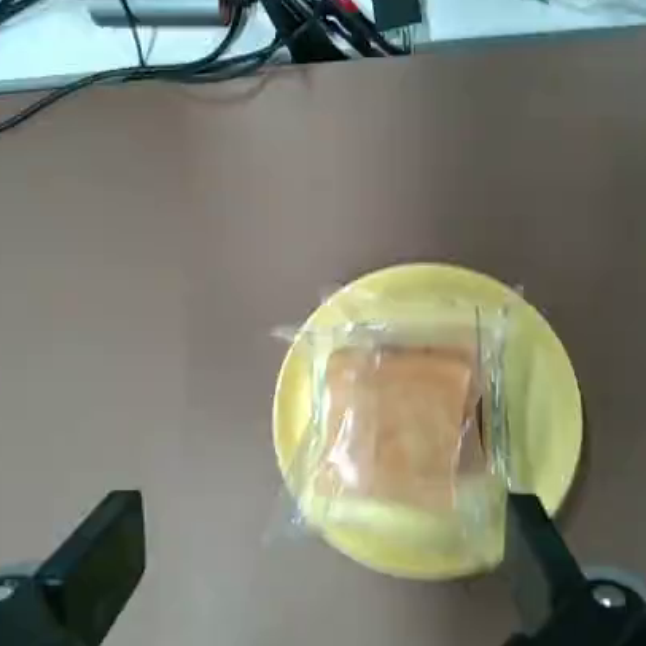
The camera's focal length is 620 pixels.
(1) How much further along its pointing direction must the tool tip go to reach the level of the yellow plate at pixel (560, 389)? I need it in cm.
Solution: 21.8 cm.
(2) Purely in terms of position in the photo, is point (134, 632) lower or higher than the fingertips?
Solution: Lower.
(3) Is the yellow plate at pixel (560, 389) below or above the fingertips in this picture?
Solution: Above.
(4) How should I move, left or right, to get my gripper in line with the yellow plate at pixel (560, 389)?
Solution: Right.
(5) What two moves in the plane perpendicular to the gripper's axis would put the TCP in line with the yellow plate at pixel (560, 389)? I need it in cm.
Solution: 12.6 cm to the right; 3.0 cm down.
